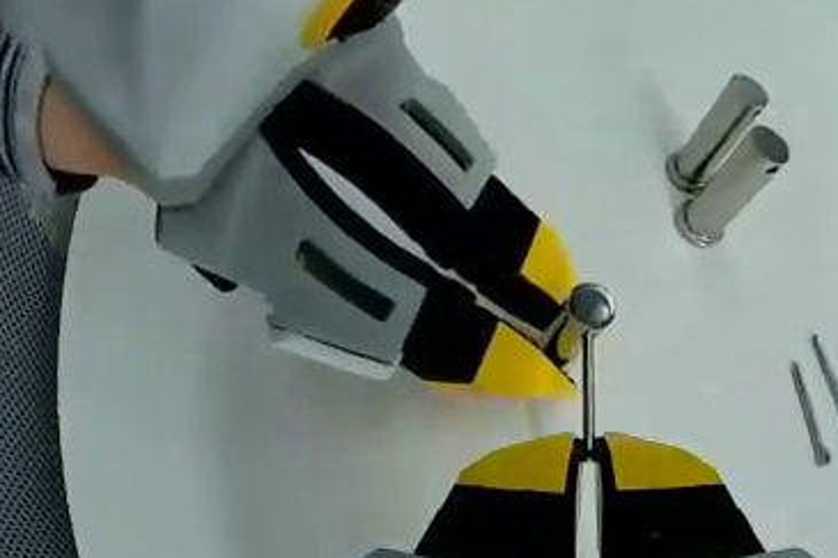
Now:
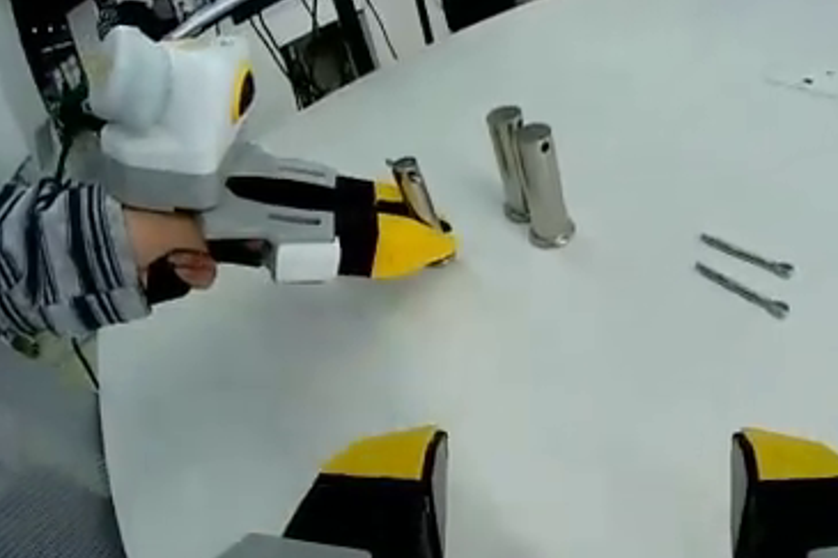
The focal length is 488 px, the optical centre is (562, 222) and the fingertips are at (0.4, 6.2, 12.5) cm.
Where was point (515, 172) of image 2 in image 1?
[721, 153]
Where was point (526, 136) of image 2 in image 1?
[761, 142]
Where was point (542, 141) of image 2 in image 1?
[775, 164]
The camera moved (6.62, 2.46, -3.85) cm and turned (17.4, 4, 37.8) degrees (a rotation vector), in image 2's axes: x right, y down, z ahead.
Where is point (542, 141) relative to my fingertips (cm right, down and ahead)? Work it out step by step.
Same point in image 1: (775, 164)
Lens distortion: small
Corrected for the turn = (775, 164) rotated by (-17.4, -4, -37.8) degrees = (703, 200)
Parallax in x = 703 - 542 = 161 px
Pixels from centre = 703 - 562 = 141 px
Depth = (focal length · move right - pixels from centre · move ahead) / parallax = (488 · 6.62 - 141 · (-3.85)) / 161 = (3230.56 - (-542.85)) / 161 = 3773.41 / 161 = 23.4 cm
Right of the camera = (x - centre x) · depth / focal length = (542 - 562) · 23.4 / 488 = -1.0 cm
Down from the camera = (y - centre y) · depth / focal length = (141 - 222) · 23.4 / 488 = -3.9 cm
Offset = (right, down, depth) - fingertips = (-1.0, -3.9, 23.4) - (0.4, 6.2, 12.5) = (-1.4, -10.1, 10.9) cm
Would the fingertips close on that exact spot? no
